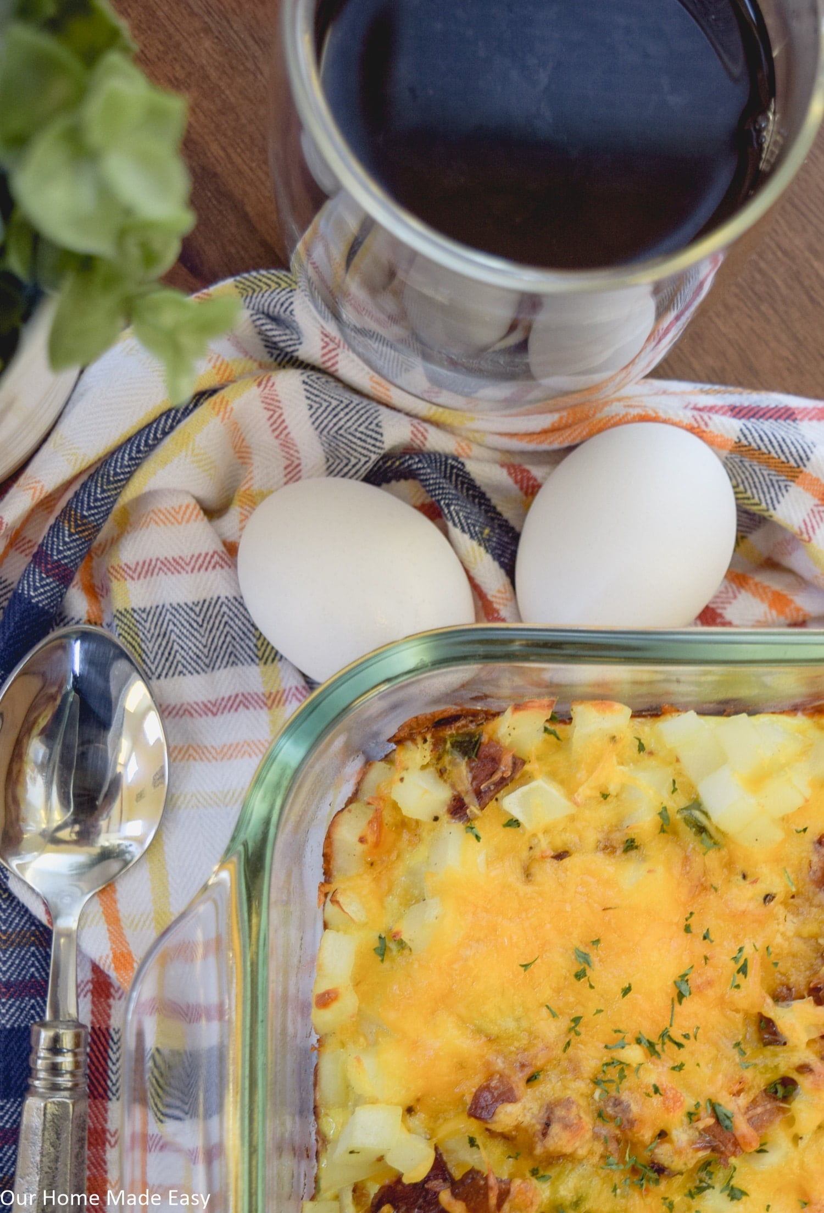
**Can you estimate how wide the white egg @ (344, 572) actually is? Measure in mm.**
Maybe 47 millimeters.

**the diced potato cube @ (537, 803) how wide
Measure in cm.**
Roughly 1.2 centimeters.

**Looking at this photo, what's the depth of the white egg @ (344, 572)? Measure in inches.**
That's 16.2 inches.

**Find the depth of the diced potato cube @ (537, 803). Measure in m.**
Approximately 0.400 meters.

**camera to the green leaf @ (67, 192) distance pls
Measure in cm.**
It's 28.1 centimeters away.

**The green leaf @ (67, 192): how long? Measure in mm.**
Maybe 23 millimeters.

